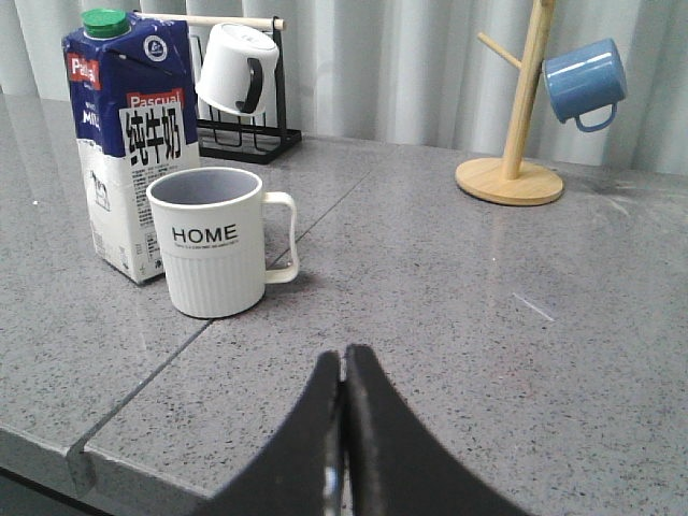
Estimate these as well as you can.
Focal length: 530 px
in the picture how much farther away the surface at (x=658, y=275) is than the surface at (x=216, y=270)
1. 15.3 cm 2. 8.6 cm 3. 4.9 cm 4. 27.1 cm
2
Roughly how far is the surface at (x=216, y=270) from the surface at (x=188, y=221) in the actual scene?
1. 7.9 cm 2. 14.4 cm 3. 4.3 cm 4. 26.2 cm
3
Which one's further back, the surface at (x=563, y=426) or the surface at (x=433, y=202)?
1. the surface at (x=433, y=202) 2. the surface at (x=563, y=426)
1
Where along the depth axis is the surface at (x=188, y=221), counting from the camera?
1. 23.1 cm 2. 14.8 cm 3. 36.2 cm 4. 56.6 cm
3
